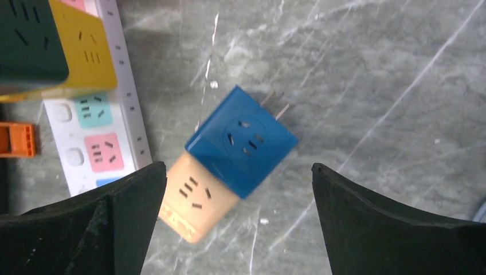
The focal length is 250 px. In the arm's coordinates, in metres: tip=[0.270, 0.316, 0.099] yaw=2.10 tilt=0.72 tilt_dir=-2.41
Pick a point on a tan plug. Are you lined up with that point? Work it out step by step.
Tan plug: at (198, 201)
Where the gripper would land if lowered vertically: (245, 157)
Offset right in the picture ≈ -0.039 m
Offset up in the picture ≈ -0.039 m
Picture right, in the arm's axes = (cos(yaw), sin(yaw)) = (cos(2.10), sin(2.10)) = (-0.505, 0.863)
Picture up, in the arm's axes = (-sin(yaw), cos(yaw)) = (-0.863, -0.505)
Move = offset right × picture right + offset up × picture up = -0.039 × (-0.505, 0.863) + (-0.039) × (-0.863, -0.505) = (0.053, -0.014) m
Target = tip + move = (0.270, 0.316) + (0.053, -0.014) = (0.323, 0.302) m
Length of the move = √(0.053² + (-0.014)²) = 0.055 m
Lined up (within 0.02 m)? 0.055 ≥ 0.02, so no
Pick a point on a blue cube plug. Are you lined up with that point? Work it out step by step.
Blue cube plug: at (242, 142)
Where the gripper would land if lowered vertically: (245, 157)
Offset right in the picture ≈ -0.003 m
Offset up in the picture ≈ 0.010 m
Picture right, in the arm's axes = (cos(yaw), sin(yaw)) = (cos(2.10), sin(2.10)) = (-0.505, 0.863)
Picture up, in the arm's axes = (-sin(yaw), cos(yaw)) = (-0.863, -0.505)
Move = offset right × picture right + offset up × picture up = -0.003 × (-0.505, 0.863) + 0.010 × (-0.863, -0.505) = (-0.007, -0.008) m
Target = tip + move = (0.270, 0.316) + (-0.007, -0.008) = (0.263, 0.308) m
Length of the move = √((-0.007)² + (-0.008)²) = 0.011 m
Lined up (within 0.02 m)? 0.011 < 0.02, so yes
